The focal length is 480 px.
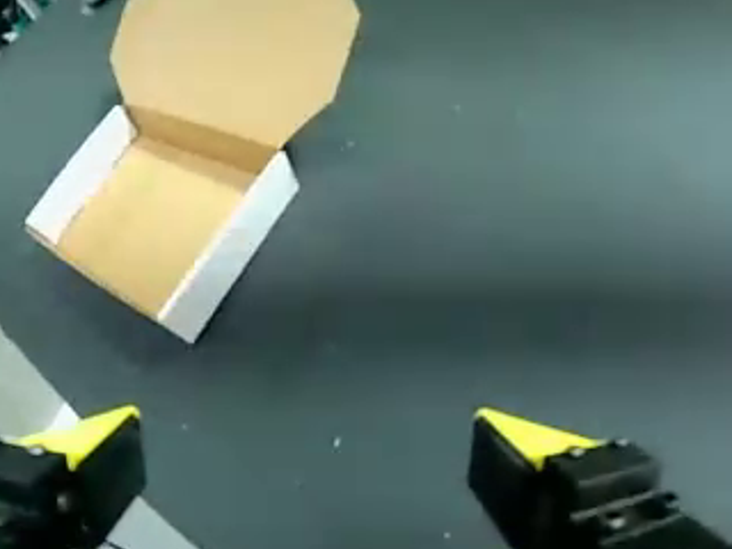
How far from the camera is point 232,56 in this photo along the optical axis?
1.063ft

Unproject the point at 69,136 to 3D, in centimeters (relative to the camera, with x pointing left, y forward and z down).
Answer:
(33.1, 44.9, -15.3)

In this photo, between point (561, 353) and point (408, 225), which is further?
point (408, 225)

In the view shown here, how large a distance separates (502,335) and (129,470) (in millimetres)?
233

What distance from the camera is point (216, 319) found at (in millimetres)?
322

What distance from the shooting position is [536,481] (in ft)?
0.27

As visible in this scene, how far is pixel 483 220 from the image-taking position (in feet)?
1.04

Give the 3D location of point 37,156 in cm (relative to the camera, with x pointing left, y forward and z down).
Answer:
(37.8, 44.9, -13.2)

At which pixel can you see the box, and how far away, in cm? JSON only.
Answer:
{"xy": [165, 223], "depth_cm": 36.4}

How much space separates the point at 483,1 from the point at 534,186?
0.23 metres

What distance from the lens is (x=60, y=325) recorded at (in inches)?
13.53

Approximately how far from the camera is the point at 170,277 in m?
0.34

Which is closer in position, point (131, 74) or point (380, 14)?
point (131, 74)

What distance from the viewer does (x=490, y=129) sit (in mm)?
348

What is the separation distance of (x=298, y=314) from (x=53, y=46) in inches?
24.87

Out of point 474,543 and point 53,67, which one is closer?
point 474,543

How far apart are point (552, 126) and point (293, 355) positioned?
0.25m

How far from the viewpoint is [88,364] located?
324 mm
